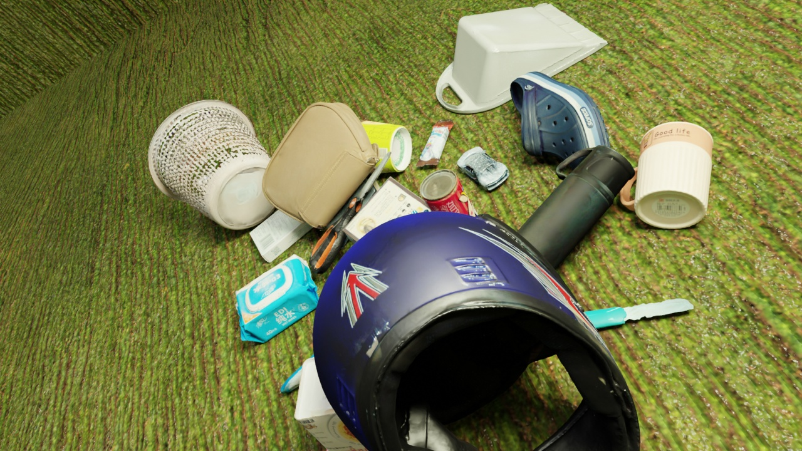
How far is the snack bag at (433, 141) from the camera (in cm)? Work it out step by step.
Edge pixels: (446, 120), (426, 166)
True span ≈ 8.7 cm
Span in pixels = √((446 - 426)² + (166 - 120)²) = 50 px
Focal length ≈ 570 px
Distance from the camera = focal length × true span / span in pixels = 570 × 8.7 / 50 = 99.2 cm
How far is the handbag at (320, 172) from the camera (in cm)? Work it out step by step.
Edge pixels: (356, 114), (279, 210)
True span ≈ 20.2 cm
Span in pixels = √((356 - 279)² + (210 - 114)²) = 123 px
Distance from the camera = focal length × true span / span in pixels = 570 × 20.2 / 123 = 93.6 cm
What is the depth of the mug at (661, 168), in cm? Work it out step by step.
Edge pixels: (667, 122), (667, 229)
True span ≈ 13.2 cm
Span in pixels = 229 - 122 = 107 px
Distance from the camera = focal length × true span / span in pixels = 570 × 13.2 / 107 = 70.3 cm
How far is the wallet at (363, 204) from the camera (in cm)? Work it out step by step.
Edge pixels: (375, 182), (343, 248)
True span ≈ 12.4 cm
Span in pixels = √((375 - 343)² + (248 - 182)²) = 73 px
Distance from the camera = focal length × true span / span in pixels = 570 × 12.4 / 73 = 96.8 cm
